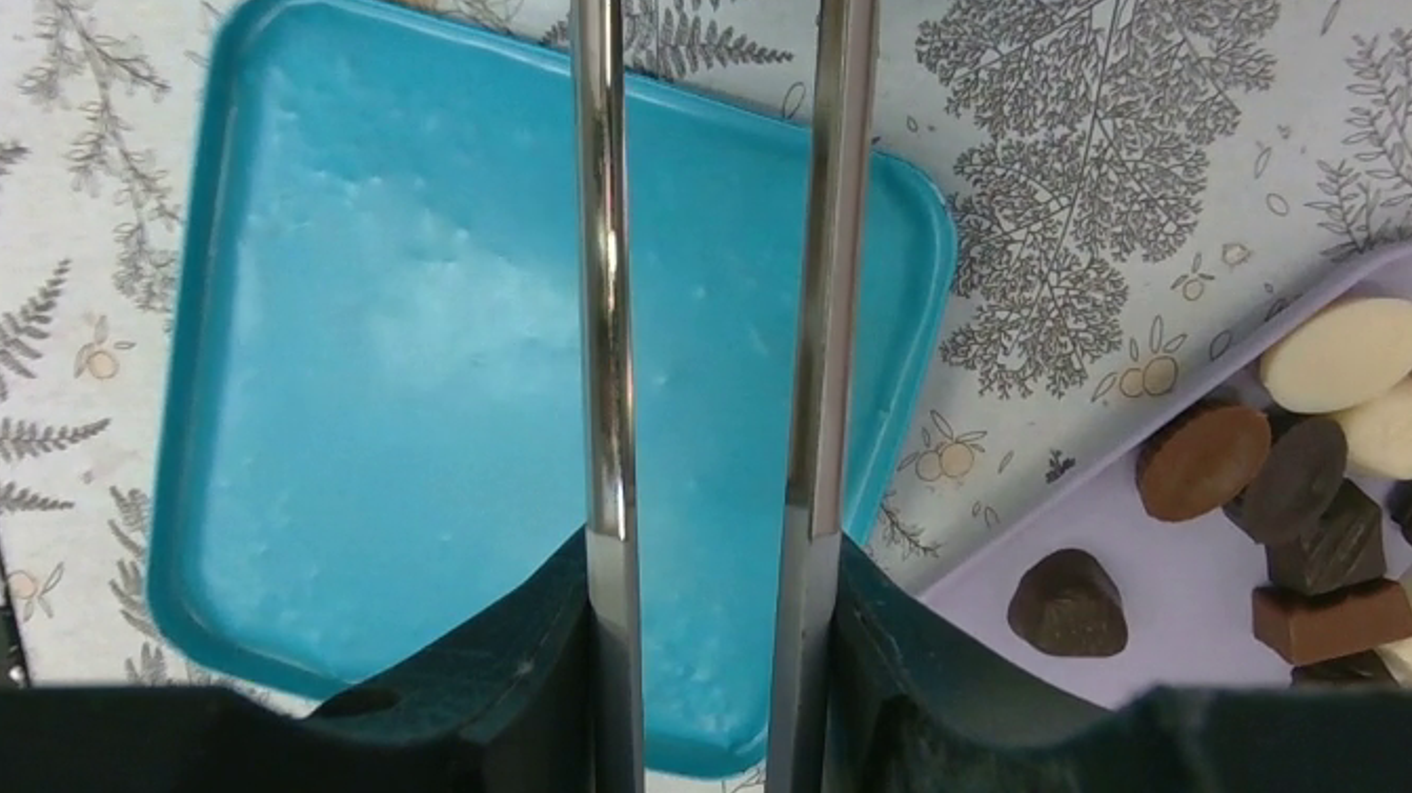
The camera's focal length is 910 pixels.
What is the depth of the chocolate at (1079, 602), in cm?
24.2
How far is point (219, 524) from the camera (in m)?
0.251
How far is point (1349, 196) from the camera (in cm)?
23.6
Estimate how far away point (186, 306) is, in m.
0.229
